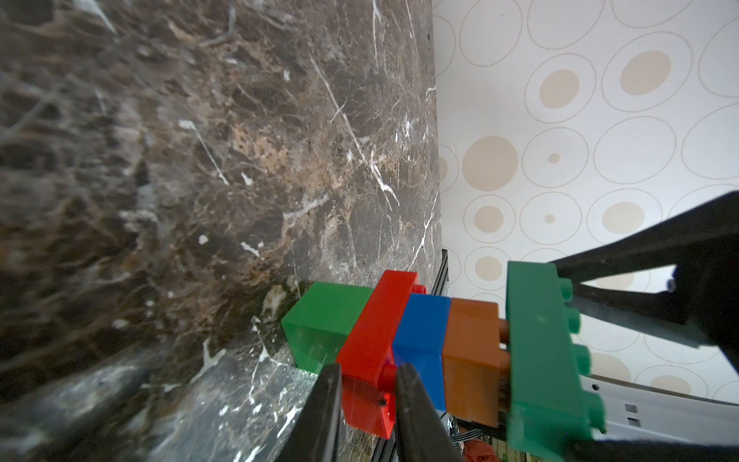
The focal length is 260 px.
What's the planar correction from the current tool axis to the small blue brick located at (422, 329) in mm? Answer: 23 millimetres to the right and 6 millimetres up in the gripper frame.
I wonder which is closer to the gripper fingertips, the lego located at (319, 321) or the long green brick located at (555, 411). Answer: That's the lego.
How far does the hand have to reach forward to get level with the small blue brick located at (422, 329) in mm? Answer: That'd be 15 millimetres.
